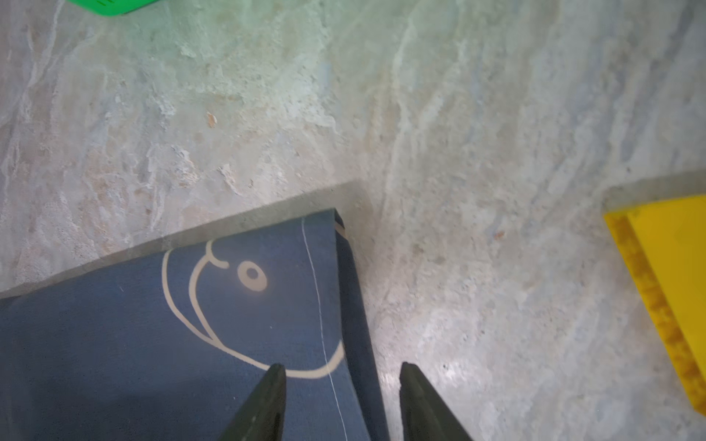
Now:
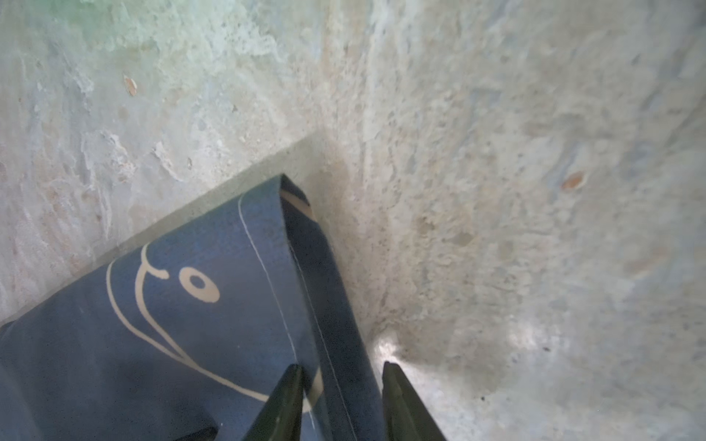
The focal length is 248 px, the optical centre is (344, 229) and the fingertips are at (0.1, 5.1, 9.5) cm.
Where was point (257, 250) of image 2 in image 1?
[310, 255]
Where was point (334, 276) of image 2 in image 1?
[354, 278]
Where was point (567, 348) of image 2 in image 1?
[494, 332]
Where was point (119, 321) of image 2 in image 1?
[164, 300]
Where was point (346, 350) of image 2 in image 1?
[356, 330]
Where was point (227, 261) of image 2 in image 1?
[284, 260]
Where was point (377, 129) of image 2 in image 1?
[394, 187]
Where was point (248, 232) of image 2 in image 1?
[306, 242]
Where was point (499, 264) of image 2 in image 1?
[459, 278]
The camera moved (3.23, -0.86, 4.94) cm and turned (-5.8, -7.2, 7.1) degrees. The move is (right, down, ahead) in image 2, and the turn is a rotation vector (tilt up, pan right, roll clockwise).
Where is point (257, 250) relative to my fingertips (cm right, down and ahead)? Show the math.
Match in image 1: (310, 255)
Lens distortion: small
Corrected for the turn = (310, 255) rotated by (5.8, 7.2, -7.1) degrees = (343, 232)
Shift in x = 343 - 257 = 86 px
Pixels from centre = 343 - 344 = -1 px
Depth = (focal length · move right - pixels from centre · move ahead) / shift = (248 · 3.23 - (-1) · 4.94) / 86 = (801.04 - (-4.94)) / 86 = 805.98 / 86 = 9.4 cm
Right of the camera = (x - centre x) · depth / focal length = (257 - 344) · 9.4 / 248 = -3.3 cm
Down from the camera = (y - centre y) · depth / focal length = (250 - 229) · 9.4 / 248 = 0.8 cm
From the fingertips = (right, down, depth) - fingertips = (-3.3, 0.8, 9.4) - (0.1, 5.1, 9.5) = (-3.4, -4.3, -0.1) cm
Between the fingers? no
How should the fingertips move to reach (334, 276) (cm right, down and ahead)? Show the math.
Match in image 1: (354, 278)
Lens distortion: small
Corrected for the turn = (354, 278) rotated by (5.8, 7.2, -7.1) degrees = (390, 249)
Shift in x = 390 - 334 = 56 px
Pixels from centre = 390 - 344 = 46 px
Depth = (focal length · move right - pixels from centre · move ahead) / shift = (248 · 3.23 - 46 · 4.94) / 56 = (801.04 - 227.24) / 56 = 573.8 / 56 = 10.2 cm
Right of the camera = (x - centre x) · depth / focal length = (334 - 344) · 10.2 / 248 = -0.4 cm
Down from the camera = (y - centre y) · depth / focal length = (276 - 229) · 10.2 / 248 = 1.9 cm
From the fingertips = (right, down, depth) - fingertips = (-0.4, 1.9, 10.2) - (0.1, 5.1, 9.5) = (-0.5, -3.2, 0.7) cm
Between the fingers? no
